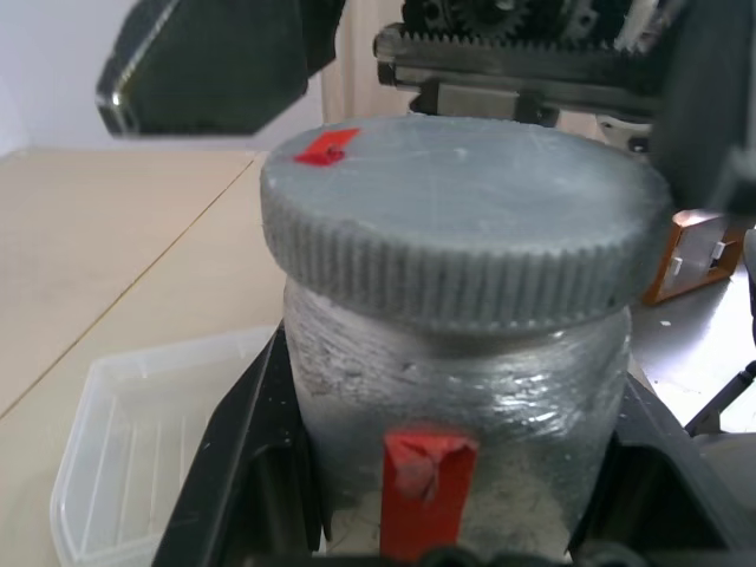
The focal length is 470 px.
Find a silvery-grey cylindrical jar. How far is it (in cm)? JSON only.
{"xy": [466, 259], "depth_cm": 5.2}
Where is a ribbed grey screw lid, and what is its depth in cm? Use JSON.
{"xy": [382, 247], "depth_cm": 5.2}
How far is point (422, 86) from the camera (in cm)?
11.3
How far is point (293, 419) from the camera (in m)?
0.063
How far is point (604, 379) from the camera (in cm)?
5.7
